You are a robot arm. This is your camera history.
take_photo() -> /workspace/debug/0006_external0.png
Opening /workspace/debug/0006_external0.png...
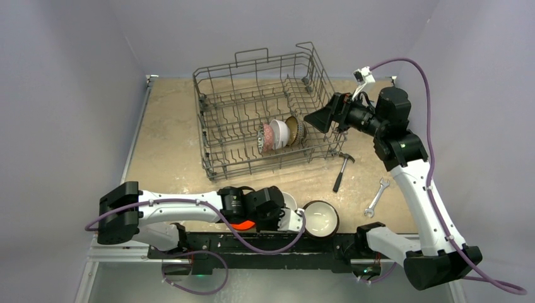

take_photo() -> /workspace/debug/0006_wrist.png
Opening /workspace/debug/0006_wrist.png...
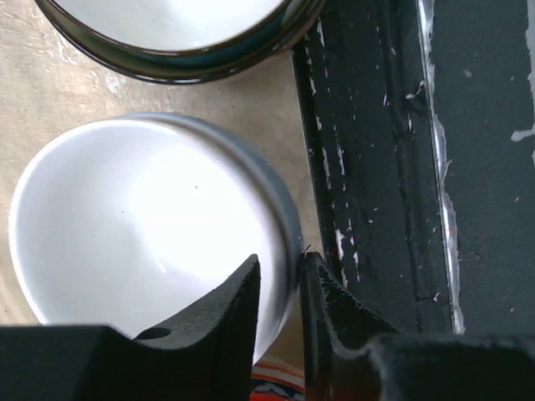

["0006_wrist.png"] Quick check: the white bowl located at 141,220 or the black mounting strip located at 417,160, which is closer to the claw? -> The white bowl
